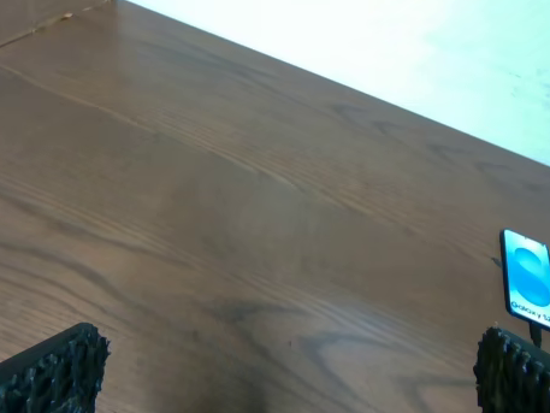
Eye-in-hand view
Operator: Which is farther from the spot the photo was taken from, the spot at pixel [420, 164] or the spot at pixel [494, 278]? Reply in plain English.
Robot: The spot at pixel [420, 164] is the more distant one.
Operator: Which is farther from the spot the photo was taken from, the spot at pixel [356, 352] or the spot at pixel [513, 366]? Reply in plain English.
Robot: The spot at pixel [356, 352] is the more distant one.
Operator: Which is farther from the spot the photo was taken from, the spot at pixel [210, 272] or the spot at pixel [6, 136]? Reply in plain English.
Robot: The spot at pixel [6, 136] is the more distant one.
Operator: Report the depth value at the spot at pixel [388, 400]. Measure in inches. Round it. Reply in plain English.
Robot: It's about 15 inches away.
